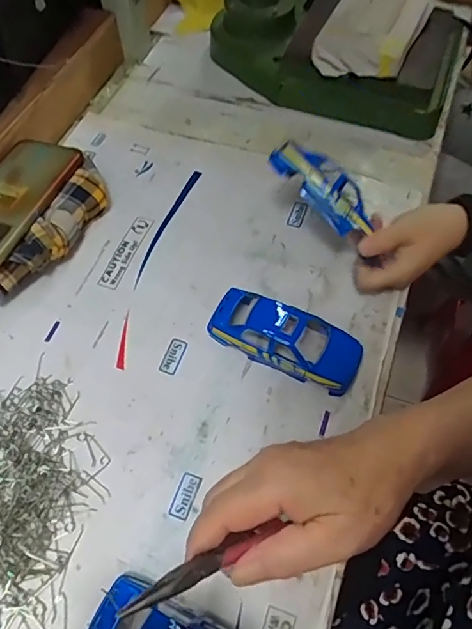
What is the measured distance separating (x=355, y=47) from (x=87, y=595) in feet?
1.873

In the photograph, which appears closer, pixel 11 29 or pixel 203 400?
pixel 203 400

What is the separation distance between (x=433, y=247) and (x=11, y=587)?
1.351 feet

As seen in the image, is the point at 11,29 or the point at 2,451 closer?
the point at 2,451

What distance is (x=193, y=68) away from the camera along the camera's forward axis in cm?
63.9

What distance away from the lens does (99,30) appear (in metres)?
0.592

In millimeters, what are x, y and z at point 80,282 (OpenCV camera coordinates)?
(-149, -31, 479)

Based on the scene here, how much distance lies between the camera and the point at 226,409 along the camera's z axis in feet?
1.355

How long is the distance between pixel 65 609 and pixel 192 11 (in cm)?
70.7

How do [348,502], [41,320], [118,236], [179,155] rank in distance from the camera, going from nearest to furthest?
[348,502] < [41,320] < [118,236] < [179,155]

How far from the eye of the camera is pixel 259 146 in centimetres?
57.7

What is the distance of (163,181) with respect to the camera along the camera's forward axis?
546 millimetres

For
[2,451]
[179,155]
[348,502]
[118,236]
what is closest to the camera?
[348,502]

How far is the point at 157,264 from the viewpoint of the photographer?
1.603ft

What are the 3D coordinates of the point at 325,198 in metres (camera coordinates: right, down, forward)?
(0.076, -0.098, 0.424)

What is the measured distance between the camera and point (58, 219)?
0.465 metres

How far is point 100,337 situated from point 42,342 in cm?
5.1

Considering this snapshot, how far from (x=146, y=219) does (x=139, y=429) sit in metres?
0.223

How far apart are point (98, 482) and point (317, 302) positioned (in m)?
0.246

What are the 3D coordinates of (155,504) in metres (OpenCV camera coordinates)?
(-0.061, 0.143, 0.375)

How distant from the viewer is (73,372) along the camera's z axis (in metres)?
0.431

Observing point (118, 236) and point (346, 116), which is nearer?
point (118, 236)

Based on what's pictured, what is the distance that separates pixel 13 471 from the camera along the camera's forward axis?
379 mm
